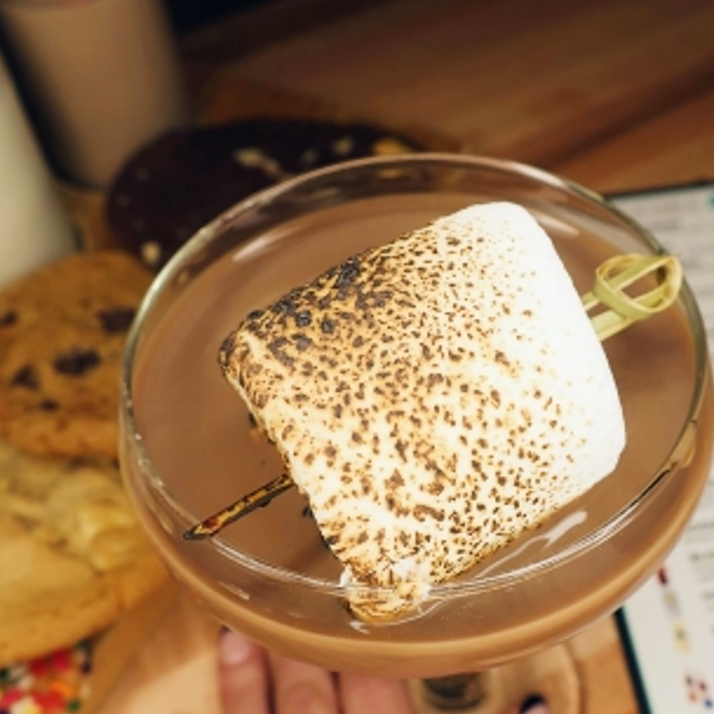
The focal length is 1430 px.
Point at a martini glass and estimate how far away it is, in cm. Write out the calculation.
Position in the image: (285, 546)
Edges: (172, 259), (600, 616)
Apparent size = √((600 - 172)² + (616 - 259)²) = 557 px
Physical size ≈ 9.5 cm
Distance from the camera = focal length × physical size / apparent size = 1430 × 9.5 / 557 = 24.4 cm
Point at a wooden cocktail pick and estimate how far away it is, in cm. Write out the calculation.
Position in the image: (604, 329)
Edges: (182, 536), (679, 264)
Apparent size = √((679 - 182)² + (536 - 264)²) = 567 px
Physical size ≈ 8.7 cm
Distance from the camera = focal length × physical size / apparent size = 1430 × 8.7 / 567 = 21.9 cm
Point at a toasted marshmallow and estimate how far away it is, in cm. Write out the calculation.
Position in the image: (433, 400)
Edges: (325, 536), (550, 245)
Apparent size = √((550 - 325)² + (536 - 245)²) = 368 px
Physical size ≈ 5.4 cm
Distance from the camera = focal length × physical size / apparent size = 1430 × 5.4 / 368 = 21.0 cm
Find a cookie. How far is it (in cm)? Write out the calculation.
Position in the image: (224, 174)
Edges: (106, 214), (407, 137)
Apparent size = √((407 - 106)² + (214 - 137)²) = 311 px
Physical size ≈ 8.3 cm
Distance from the camera = focal length × physical size / apparent size = 1430 × 8.3 / 311 = 38.2 cm
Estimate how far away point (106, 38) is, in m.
0.387
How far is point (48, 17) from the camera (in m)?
0.378
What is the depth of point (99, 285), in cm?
35.9
